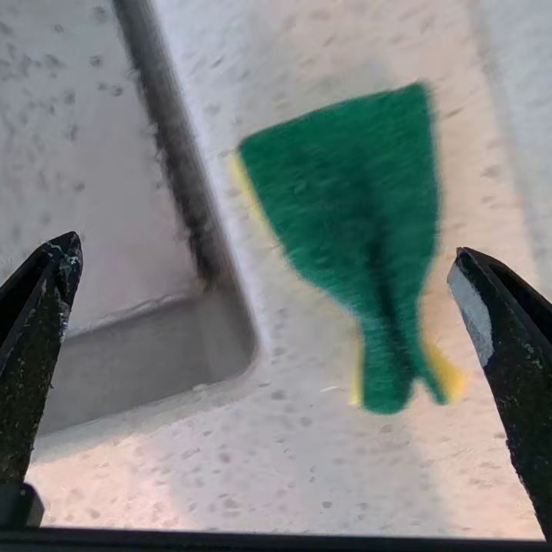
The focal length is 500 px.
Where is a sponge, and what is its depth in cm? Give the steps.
Position in the image: (353, 222)
Endpoints: (325, 106), (384, 413)
Apparent size = sqrt((384 - 325)**2 + (413 - 106)**2) = 313 px
Real size ~ 9.7 cm
Depth = focal length * real size / apparent size = 500 * 9.7 / 313 = 15.5 cm
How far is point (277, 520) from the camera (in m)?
0.17
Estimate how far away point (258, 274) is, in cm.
16.5
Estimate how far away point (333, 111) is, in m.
0.15
